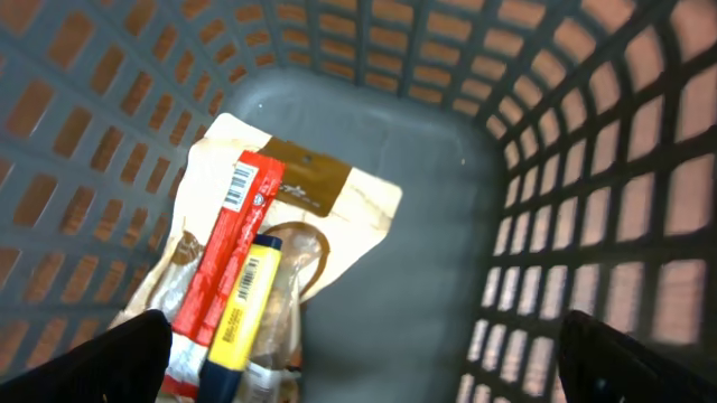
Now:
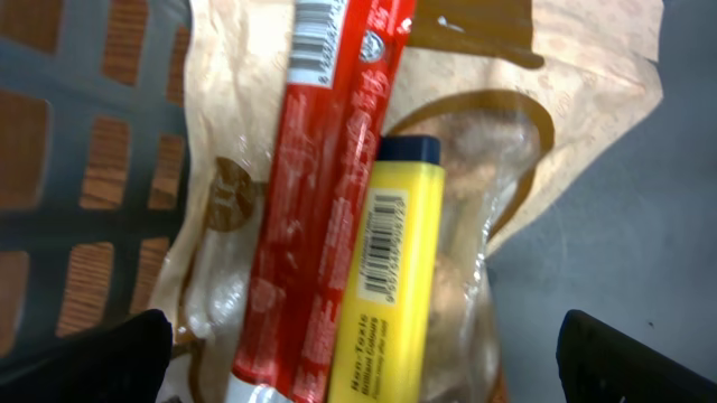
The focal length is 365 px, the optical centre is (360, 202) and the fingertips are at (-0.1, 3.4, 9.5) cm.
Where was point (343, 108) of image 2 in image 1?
[241, 221]
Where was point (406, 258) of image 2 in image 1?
[255, 285]
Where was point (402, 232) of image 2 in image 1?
[256, 274]
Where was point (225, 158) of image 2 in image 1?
[188, 231]
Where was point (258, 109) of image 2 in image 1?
[208, 213]
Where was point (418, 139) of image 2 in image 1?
[271, 238]
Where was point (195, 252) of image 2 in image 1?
[163, 273]
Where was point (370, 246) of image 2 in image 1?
[243, 279]
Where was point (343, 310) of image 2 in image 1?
[226, 304]
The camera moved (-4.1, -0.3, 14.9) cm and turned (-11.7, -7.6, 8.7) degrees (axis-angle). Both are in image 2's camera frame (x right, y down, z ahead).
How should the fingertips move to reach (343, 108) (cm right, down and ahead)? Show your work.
In image 1: (241, 221)
Lens distortion: small
Corrected for the turn = (241, 221) rotated by (11.7, 7.6, -8.7) degrees = (291, 161)
Parallax in y = 161 - 108 = 53 px
Pixels from centre = 161 - 202 = -41 px
Depth = (focal length × move down - pixels from centre × move ahead) / parallax = (365 × (-0.3) - (-41) × 14.9) / 53 = (-109.5 - (-610.9)) / 53 = 501.4 / 53 = 9.5 cm
Right of the camera = (x - centre x) × depth / focal length = (343 - 360) × 9.5 / 365 = -0.4 cm
Down from the camera = (y - centre y) × depth / focal length = (108 - 202) × 9.5 / 365 = -2.4 cm
From the fingertips = (right, down, depth) - fingertips = (-0.4, -2.4, 9.5) - (-0.1, 3.4, 9.5) = (-0.3, -5.8, 0.0) cm
Would the fingertips close on that exact spot? no
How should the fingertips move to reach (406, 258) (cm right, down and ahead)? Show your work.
In image 1: (255, 285)
Lens distortion: small
Corrected for the turn = (255, 285) rotated by (11.7, 7.6, -8.7) degrees = (315, 219)
Parallax in x = 315 - 406 = -91 px
Pixels from centre = 315 - 360 = -45 px
Depth = (focal length × move right - pixels from centre × move ahead) / parallax = (365 × (-4.1) - (-45) × 14.9) / (-91) = (-1496.5 - (-670.5)) / (-91) = -826 / (-91) = 9.1 cm
Right of the camera = (x - centre x) × depth / focal length = (406 - 360) × 9.1 / 365 = 1.1 cm
Down from the camera = (y - centre y) × depth / focal length = (258 - 202) × 9.1 / 365 = 1.4 cm
From the fingertips = (right, down, depth) - fingertips = (1.1, 1.4, 9.1) - (-0.1, 3.4, 9.5) = (1.2, -2.0, -0.4) cm
Would the fingertips close on that exact spot? no
